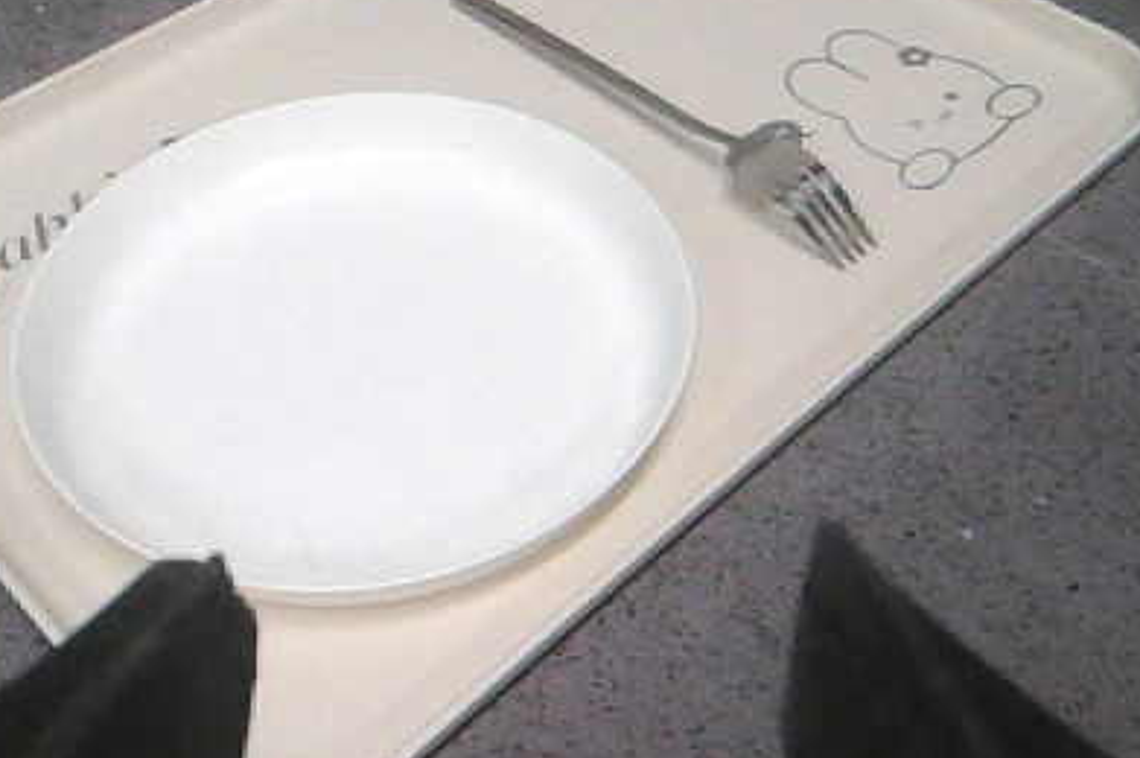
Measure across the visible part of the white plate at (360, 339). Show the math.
Actual span ≈ 18.2 cm
Edge pixels: (16, 346), (692, 346)
Span in pixels = 692 - 16 = 676 px
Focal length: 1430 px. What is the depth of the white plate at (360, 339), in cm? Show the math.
Distance from the camera = focal length * actual span / span in pixels = 1430 * 18.2 / 676 = 38.5 cm
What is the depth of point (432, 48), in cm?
50.2
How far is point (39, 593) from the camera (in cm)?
34.6
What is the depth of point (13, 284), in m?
0.43
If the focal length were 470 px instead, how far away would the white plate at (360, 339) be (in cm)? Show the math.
Distance from the camera = focal length * actual span / span in pixels = 470 * 18.2 / 676 = 12.7 cm
